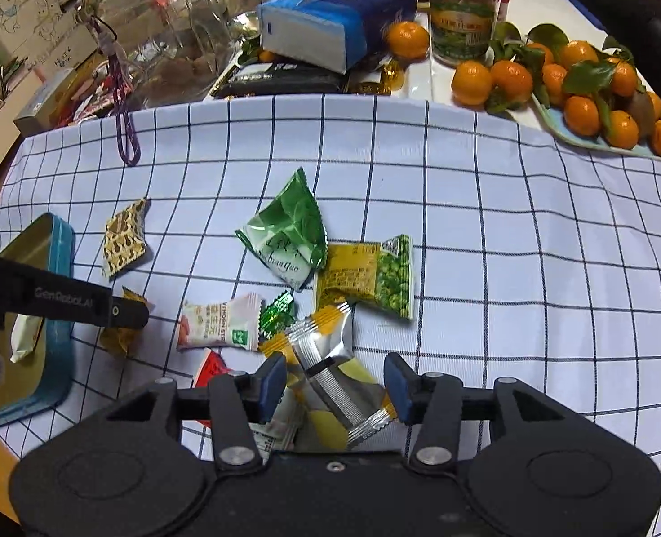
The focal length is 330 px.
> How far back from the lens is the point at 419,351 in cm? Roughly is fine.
19
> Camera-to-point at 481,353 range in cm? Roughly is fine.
18
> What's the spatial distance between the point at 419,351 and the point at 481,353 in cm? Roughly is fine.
4
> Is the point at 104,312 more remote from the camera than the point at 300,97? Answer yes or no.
No
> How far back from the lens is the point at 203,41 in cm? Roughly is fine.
29
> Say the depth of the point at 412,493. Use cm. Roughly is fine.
5
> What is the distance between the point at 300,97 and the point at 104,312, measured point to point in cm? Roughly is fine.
21
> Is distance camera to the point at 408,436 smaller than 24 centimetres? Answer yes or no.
Yes
